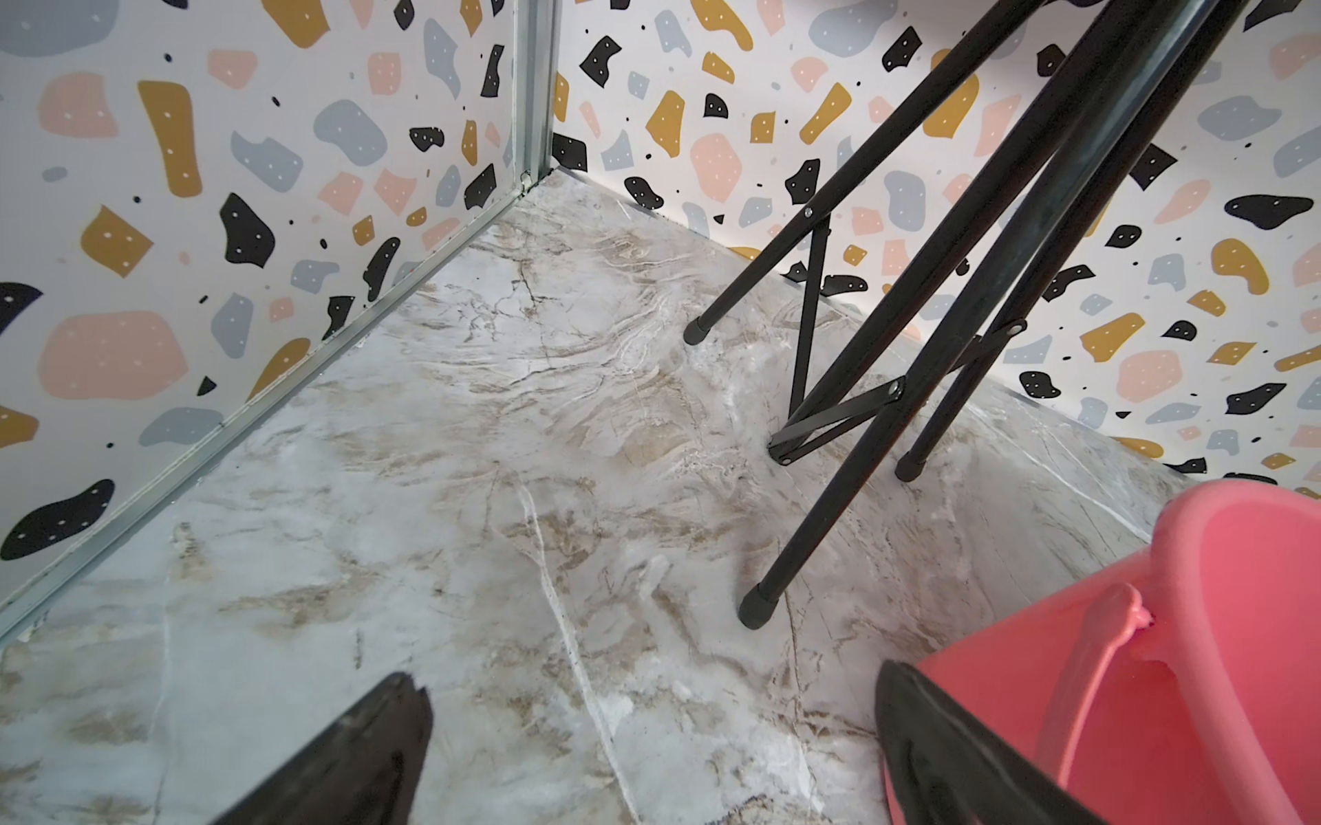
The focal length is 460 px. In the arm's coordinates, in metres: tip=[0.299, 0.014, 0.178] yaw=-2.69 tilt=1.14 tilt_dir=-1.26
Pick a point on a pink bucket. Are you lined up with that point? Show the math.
Pink bucket: pixel (1178, 644)
Where the gripper would land if it went straight down: (556, 758)
Gap right in the image ≈ 0.152 m
Gap up in the image ≈ 0.016 m
Image right, in the arm's axes = (cos(yaw), sin(yaw)) = (cos(-2.69), sin(-2.69)) = (-0.900, -0.436)
Image up, in the arm's axes = (-sin(yaw), cos(yaw)) = (0.436, -0.900)
Move = gap right × image right + gap up × image up = 0.152 × (-0.900, -0.436) + 0.016 × (0.436, -0.900) = (-0.130, -0.081) m
Goal = tip + move = (0.299, 0.014) + (-0.130, -0.081) = (0.169, -0.067) m
Distance to move = √((-0.130)² + (-0.081)²) = 0.153 m
Lined up (within 0.02 m)? 0.153 ≥ 0.02, so no
